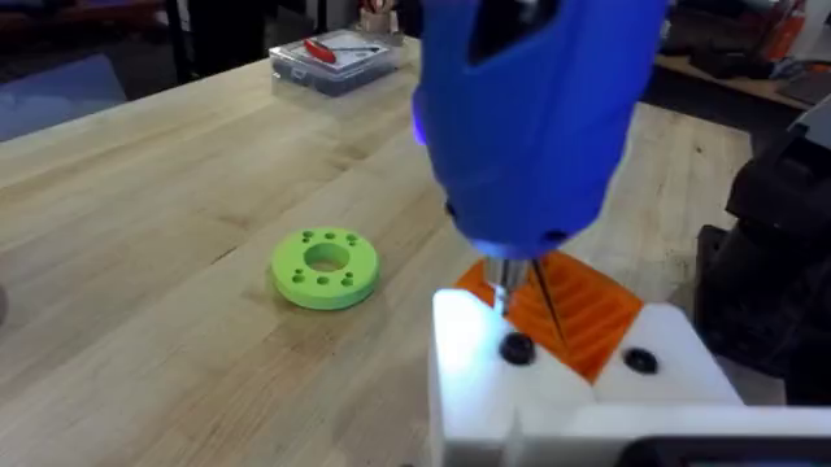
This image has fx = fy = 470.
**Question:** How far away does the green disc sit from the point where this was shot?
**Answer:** Around 16.4 inches

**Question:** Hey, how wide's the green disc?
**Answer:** Around 3.4 inches

